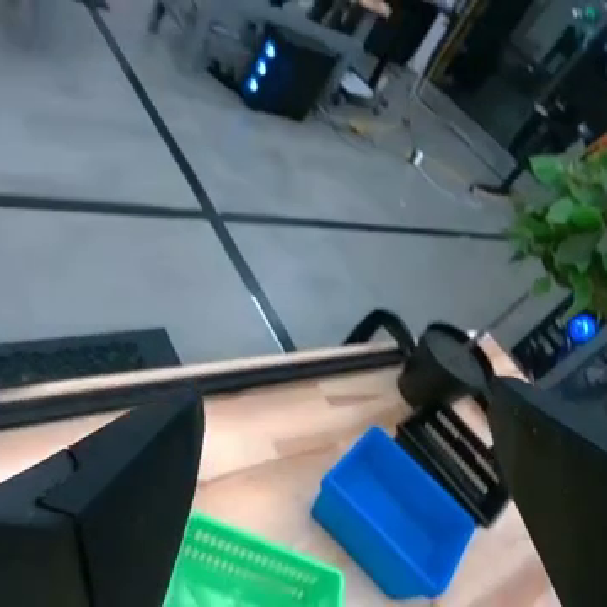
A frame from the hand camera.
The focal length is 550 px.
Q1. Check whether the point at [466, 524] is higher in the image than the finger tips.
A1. no

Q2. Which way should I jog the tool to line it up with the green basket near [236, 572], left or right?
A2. left

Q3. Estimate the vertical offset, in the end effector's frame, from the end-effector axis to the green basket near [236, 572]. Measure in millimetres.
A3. 323 down

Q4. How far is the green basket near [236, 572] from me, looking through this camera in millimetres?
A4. 475

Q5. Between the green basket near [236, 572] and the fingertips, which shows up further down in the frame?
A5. the green basket near [236, 572]

